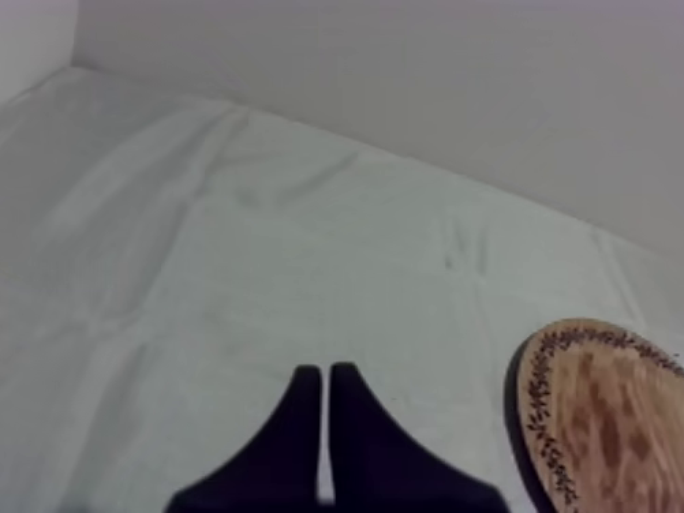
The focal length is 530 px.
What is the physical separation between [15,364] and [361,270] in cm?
28.4

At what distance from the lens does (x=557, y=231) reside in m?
0.622

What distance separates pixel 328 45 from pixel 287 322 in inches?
14.55

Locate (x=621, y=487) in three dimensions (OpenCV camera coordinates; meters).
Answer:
(0.200, 0.162, 0.309)

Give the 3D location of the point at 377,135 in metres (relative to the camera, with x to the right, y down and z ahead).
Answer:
(0.045, -0.152, 0.652)

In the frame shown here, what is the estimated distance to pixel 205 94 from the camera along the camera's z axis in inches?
25.08

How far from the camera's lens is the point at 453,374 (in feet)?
1.253

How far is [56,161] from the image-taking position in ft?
1.499

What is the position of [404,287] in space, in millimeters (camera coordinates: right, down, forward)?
(54, 26, 450)

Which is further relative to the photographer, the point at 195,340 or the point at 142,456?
the point at 195,340

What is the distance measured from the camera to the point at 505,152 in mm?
639

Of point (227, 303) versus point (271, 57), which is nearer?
point (227, 303)

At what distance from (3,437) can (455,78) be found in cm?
57.9

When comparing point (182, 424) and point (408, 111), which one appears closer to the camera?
point (182, 424)

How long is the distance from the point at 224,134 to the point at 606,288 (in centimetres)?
46.7

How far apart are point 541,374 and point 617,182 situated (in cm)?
37.5

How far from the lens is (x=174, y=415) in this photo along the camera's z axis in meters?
0.296

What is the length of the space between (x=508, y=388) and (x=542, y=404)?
0.030m

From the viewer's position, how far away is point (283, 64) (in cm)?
61.5

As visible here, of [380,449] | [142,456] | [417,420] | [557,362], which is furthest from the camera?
[557,362]

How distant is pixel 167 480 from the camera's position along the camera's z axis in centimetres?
26.1

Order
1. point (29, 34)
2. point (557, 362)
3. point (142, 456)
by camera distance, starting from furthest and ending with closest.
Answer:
point (29, 34) → point (557, 362) → point (142, 456)

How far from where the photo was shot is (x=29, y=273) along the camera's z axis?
345mm
